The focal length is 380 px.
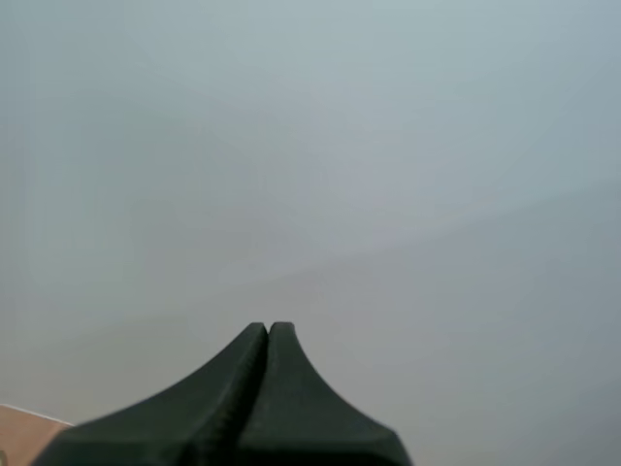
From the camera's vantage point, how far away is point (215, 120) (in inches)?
11.03

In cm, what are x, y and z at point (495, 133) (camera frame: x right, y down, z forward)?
(12.9, -7.3, 26.4)

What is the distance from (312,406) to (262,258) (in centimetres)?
26.5

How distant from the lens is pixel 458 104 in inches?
10.14

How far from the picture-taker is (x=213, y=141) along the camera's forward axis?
287 millimetres

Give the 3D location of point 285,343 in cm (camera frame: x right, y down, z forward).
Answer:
(-0.7, 2.8, 10.0)

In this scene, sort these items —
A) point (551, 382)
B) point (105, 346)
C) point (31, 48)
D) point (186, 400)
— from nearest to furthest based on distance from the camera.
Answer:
point (186, 400) → point (31, 48) → point (551, 382) → point (105, 346)

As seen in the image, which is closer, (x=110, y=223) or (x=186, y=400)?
(x=186, y=400)

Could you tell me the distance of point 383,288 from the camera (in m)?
0.325

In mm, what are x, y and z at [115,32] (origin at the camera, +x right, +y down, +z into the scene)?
(-137, -142, 258)

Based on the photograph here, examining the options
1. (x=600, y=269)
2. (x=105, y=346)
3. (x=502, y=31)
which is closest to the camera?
(x=502, y=31)

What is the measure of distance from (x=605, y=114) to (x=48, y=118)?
0.409 meters

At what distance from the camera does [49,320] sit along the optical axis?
0.385 metres

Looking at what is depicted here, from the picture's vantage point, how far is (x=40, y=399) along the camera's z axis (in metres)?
0.440

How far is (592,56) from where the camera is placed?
0.781 feet

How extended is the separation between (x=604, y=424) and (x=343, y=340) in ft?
0.885

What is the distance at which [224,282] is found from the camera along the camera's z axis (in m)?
0.340

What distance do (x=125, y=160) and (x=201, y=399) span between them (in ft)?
0.938

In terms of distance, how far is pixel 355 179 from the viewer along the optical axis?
11.34 inches

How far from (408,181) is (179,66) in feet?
0.608

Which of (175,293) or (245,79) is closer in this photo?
(245,79)

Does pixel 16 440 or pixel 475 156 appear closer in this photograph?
pixel 475 156

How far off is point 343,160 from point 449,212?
0.092m
